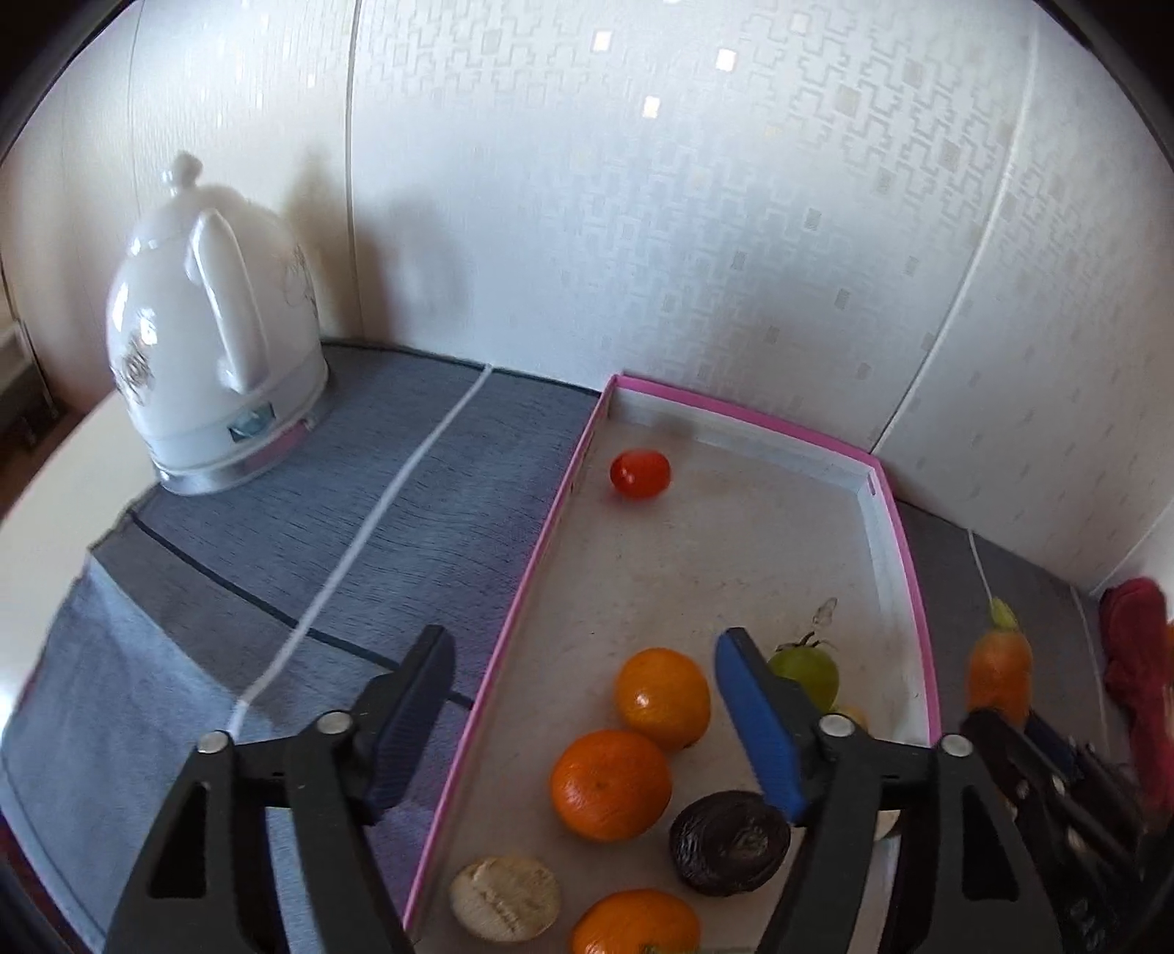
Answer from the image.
### If something is placed just right of the white ceramic kettle in the picture, is it on the side of the white ceramic kettle that faces the dark purple fruit seen at [727, 845]?
yes

### If the red tomato seen at [640, 474] is towed to the left on screen, is it being pulled toward the white ceramic kettle?
yes

### If both were identical tools, which would look larger to this wrist camera, the red tomato seen at [640, 474] or the dark purple fruit seen at [727, 845]?
the dark purple fruit

